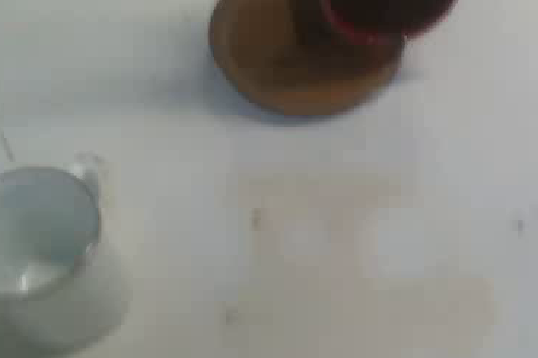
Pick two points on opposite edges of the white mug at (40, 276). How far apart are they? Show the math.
Real size ≈ 11.3 cm
Endpoints: (10, 172), (61, 348)
Apparent size = √((61 − 10)² + (348 − 172)²) = 183 px
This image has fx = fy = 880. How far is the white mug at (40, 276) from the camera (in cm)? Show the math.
Distance = focal length × real size ÷ apparent size = 880 × 11.3 ÷ 183 = 54.3 cm
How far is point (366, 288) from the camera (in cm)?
57.5
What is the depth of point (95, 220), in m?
0.529
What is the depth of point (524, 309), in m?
0.565
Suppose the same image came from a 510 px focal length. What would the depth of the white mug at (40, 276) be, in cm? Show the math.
Distance = focal length × real size ÷ apparent size = 510 × 11.3 ÷ 183 = 31.5 cm
